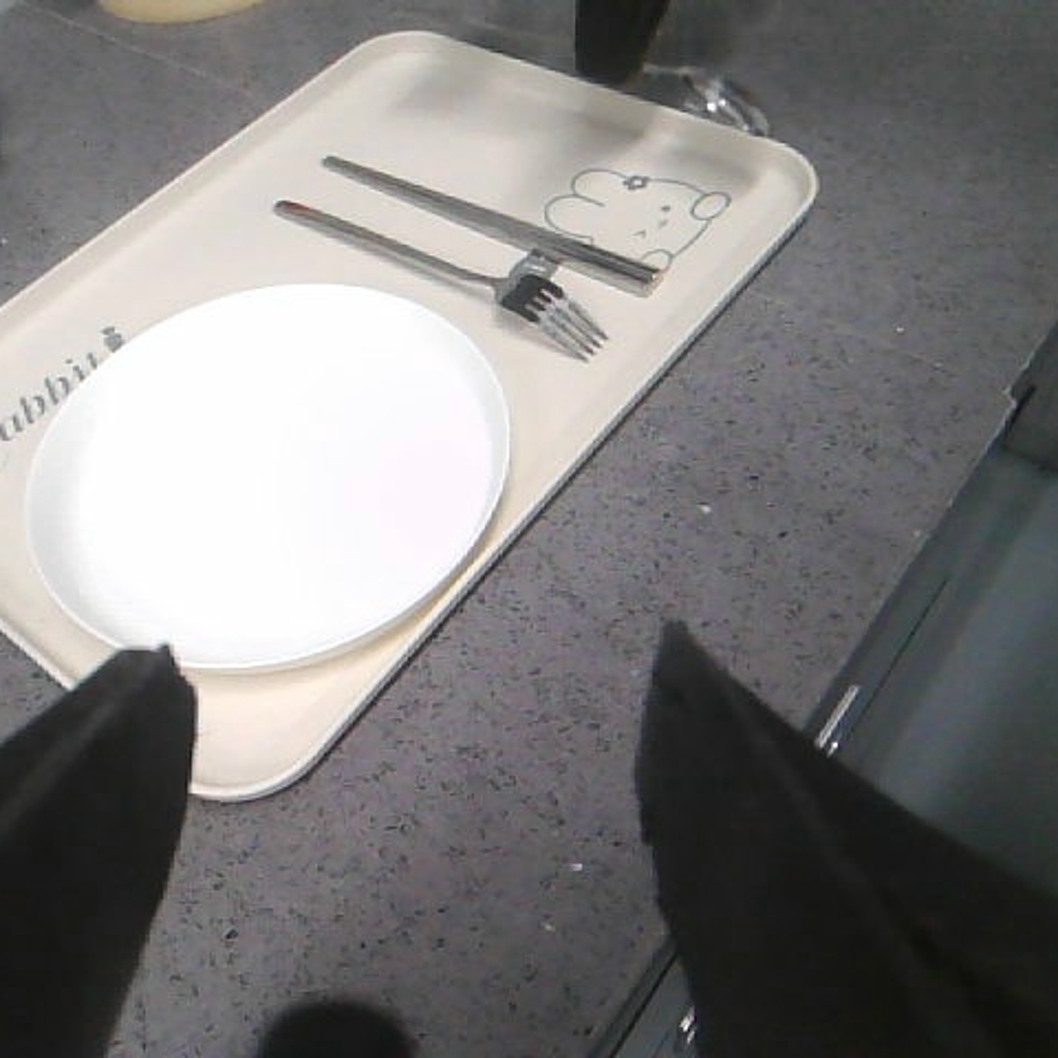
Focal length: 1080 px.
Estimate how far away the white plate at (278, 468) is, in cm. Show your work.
Actual size ≈ 18.1 cm
Edge pixels: (35, 563), (499, 392)
Size in pixels = √((499 - 35)² + (563 - 392)²) = 495 px
Distance = focal length × actual size / size in pixels = 1080 × 18.1 / 495 = 39.5 cm
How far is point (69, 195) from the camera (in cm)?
56.3
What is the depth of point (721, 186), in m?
0.491
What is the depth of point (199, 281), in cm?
50.3
